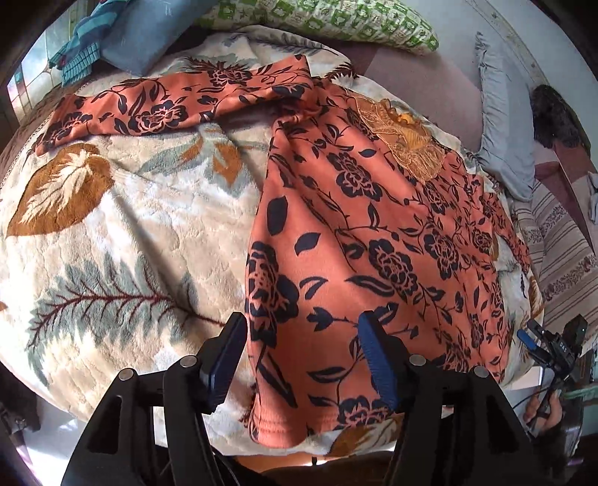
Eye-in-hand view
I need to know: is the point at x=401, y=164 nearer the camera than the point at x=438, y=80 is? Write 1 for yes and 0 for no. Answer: 1
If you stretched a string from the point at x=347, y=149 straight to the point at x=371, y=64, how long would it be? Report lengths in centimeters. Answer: 44.2 centimetres
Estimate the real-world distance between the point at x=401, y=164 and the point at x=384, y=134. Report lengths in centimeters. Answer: 6.4 centimetres
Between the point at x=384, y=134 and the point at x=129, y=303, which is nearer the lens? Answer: the point at x=129, y=303
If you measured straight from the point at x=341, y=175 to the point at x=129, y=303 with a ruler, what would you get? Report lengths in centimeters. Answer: 26.3 centimetres
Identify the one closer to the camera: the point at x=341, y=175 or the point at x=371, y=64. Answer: the point at x=341, y=175
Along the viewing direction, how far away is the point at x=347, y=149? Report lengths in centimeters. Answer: 30.0 centimetres
